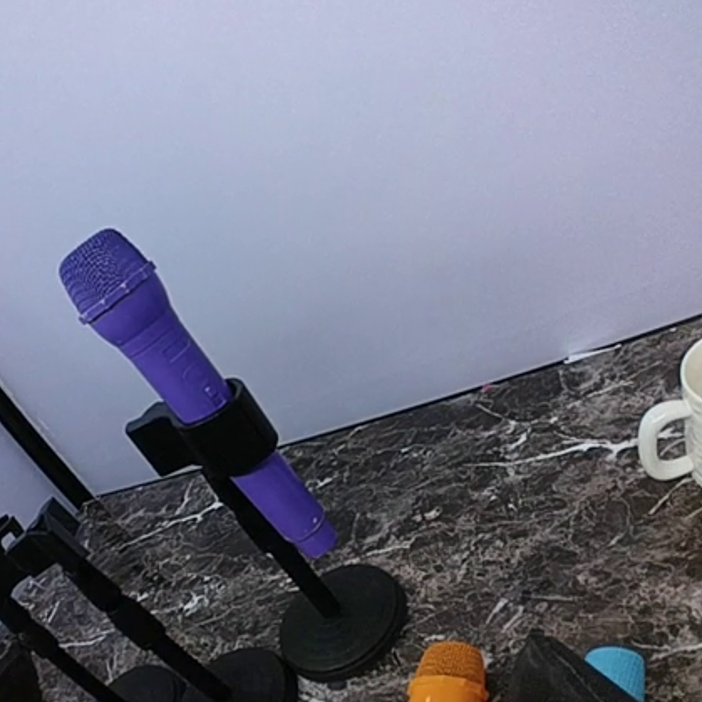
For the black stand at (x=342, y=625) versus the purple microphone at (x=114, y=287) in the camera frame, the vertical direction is down.
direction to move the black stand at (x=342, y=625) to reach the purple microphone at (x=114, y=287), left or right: left
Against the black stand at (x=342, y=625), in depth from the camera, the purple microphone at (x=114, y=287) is closer.
